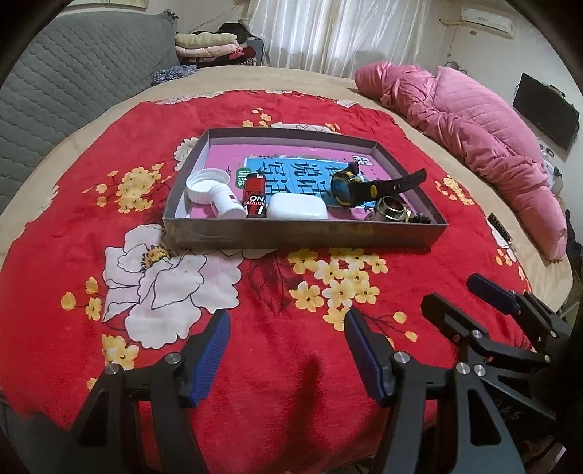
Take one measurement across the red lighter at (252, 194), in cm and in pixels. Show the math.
Real size ≈ 2.5 cm
Edges: (242, 194), (265, 194)
Apparent size = 265 − 242 = 23 px
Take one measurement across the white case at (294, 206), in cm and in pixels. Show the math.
Real size ≈ 5.8 cm
Edges: (268, 206), (326, 206)
Apparent size = 326 − 268 = 58 px
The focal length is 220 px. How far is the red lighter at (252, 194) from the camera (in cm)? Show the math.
Depth = focal length × real size / apparent size = 220 × 2.5 / 23 = 23.9 cm
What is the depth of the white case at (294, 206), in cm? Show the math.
Depth = focal length × real size / apparent size = 220 × 5.8 / 58 = 22.0 cm
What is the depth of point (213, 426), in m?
0.11
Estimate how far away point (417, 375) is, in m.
0.06
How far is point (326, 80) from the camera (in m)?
1.04
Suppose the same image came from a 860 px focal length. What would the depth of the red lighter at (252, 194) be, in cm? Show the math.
Depth = focal length × real size / apparent size = 860 × 2.5 / 23 = 93.5 cm
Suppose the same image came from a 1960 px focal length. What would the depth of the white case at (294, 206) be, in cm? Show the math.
Depth = focal length × real size / apparent size = 1960 × 5.8 / 58 = 196.0 cm
